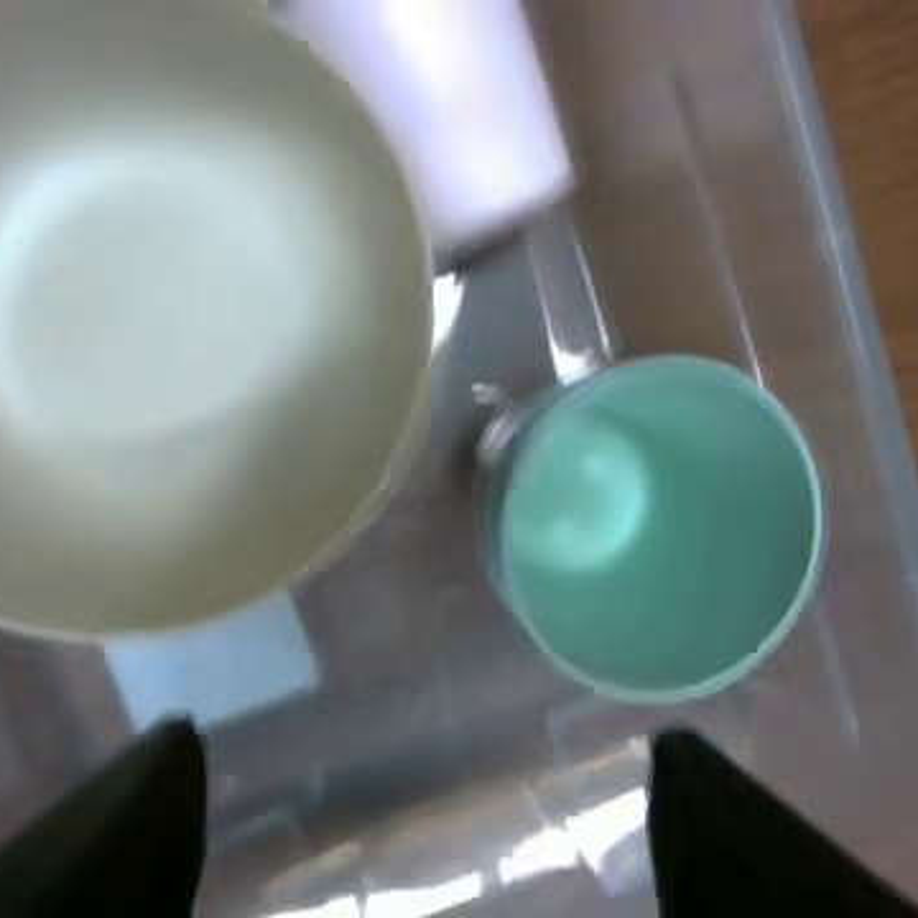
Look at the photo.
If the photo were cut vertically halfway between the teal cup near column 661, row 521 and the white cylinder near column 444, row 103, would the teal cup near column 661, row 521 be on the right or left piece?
right

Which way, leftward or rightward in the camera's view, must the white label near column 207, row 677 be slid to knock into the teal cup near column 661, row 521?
rightward

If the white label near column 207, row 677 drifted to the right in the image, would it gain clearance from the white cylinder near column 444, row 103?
no

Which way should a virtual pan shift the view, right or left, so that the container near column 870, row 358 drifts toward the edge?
left

